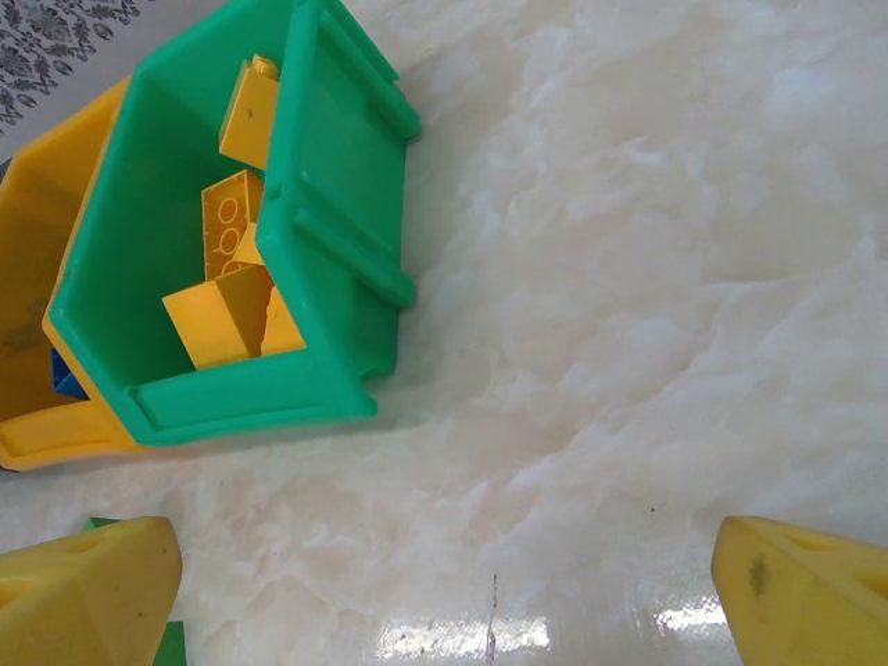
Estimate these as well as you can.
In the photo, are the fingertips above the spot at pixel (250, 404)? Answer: No.
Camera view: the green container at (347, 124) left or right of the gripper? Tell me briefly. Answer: left
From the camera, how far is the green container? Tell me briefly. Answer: 8.1 inches from the camera.
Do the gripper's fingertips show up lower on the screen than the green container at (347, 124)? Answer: Yes.
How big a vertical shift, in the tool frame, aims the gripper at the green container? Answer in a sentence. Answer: Go 2.2 inches up.
